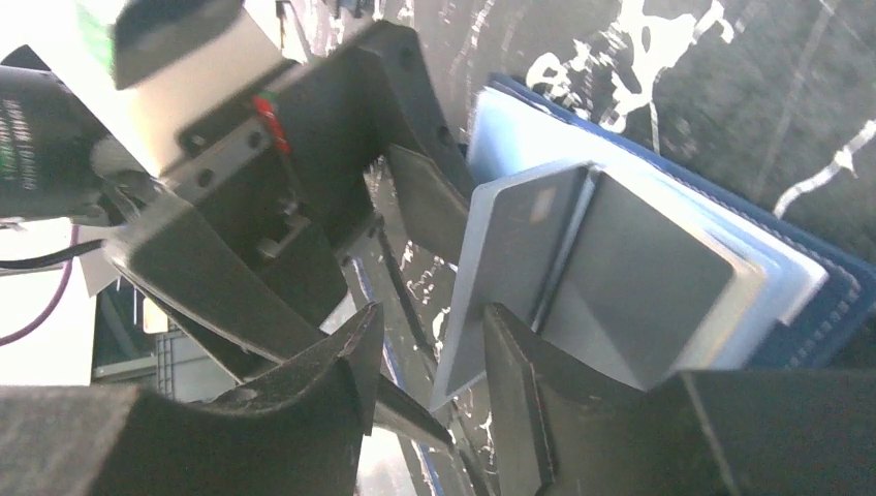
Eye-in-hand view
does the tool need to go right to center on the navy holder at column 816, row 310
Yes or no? Yes.
